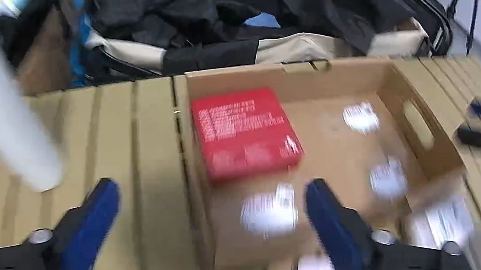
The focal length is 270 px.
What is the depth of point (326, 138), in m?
0.325
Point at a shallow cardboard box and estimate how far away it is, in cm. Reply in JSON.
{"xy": [412, 119], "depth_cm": 30.7}
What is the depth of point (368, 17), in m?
0.424
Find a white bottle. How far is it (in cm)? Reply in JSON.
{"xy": [5, 123], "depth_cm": 19.5}
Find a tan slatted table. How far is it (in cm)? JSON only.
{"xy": [133, 225], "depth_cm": 25.8}
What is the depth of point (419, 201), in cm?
19.2
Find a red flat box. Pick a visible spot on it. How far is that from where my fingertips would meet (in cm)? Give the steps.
Where the fingertips would meet: at (209, 179), depth ≈ 13.1 cm
Red flat box: at (246, 134), depth ≈ 28.6 cm
Ahead = object depth − fingertip depth = 28.6 − 13.1 = 15.5 cm
Right of the fingertips ≈ 3.9 cm
Down from the fingertips ≈ -0.7 cm
Distance = √(ahead² + right² + down²) = √(15.5² + 3.9² + (-0.7)²) = 16.0 cm
